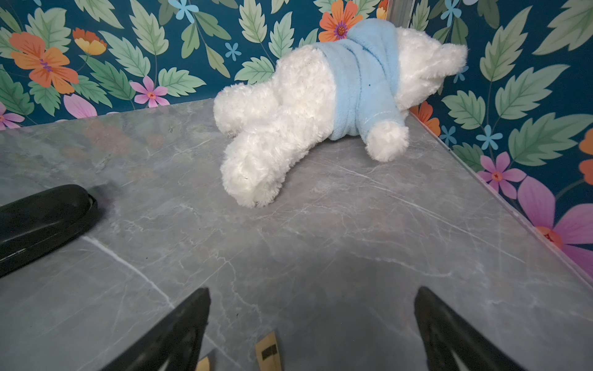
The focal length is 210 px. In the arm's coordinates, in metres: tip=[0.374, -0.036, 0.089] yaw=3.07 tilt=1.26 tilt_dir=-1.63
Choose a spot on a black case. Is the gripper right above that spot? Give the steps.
Black case: pixel (69, 206)
Where the gripper would land: (312, 338)
Error right in the image ~ -0.225 m
Error up in the image ~ 0.089 m
Image right, in the arm's axes = (cos(yaw), sin(yaw)) = (cos(3.07), sin(3.07)) = (-0.997, 0.072)
Image up, in the arm's axes = (-sin(yaw), cos(yaw)) = (-0.072, -0.997)
Move = error right * image right + error up * image up = -0.225 * (-0.997, 0.072) + 0.089 * (-0.072, -0.997) = (0.218, -0.105) m
New position = tip + move = (0.374, -0.036) + (0.218, -0.105) = (0.592, -0.141) m
Distance to move = sqrt(0.218**2 + (-0.105)**2) = 0.242 m
Lined up (within 0.02 m)? 0.242 >= 0.02, so no
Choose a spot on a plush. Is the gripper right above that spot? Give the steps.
Plush: pixel (342, 88)
Where the gripper would land: (312, 338)
Error right in the image ~ 0.037 m
Error up in the image ~ 0.183 m
Image right, in the arm's axes = (cos(yaw), sin(yaw)) = (cos(3.07), sin(3.07)) = (-0.997, 0.072)
Image up, in the arm's axes = (-sin(yaw), cos(yaw)) = (-0.072, -0.997)
Move = error right * image right + error up * image up = 0.037 * (-0.997, 0.072) + 0.183 * (-0.072, -0.997) = (-0.050, -0.180) m
New position = tip + move = (0.374, -0.036) + (-0.050, -0.180) = (0.324, -0.216) m
Distance to move = sqrt((-0.050)**2 + (-0.180)**2) = 0.187 m
Lined up (within 0.02 m)? 0.187 >= 0.02, so no
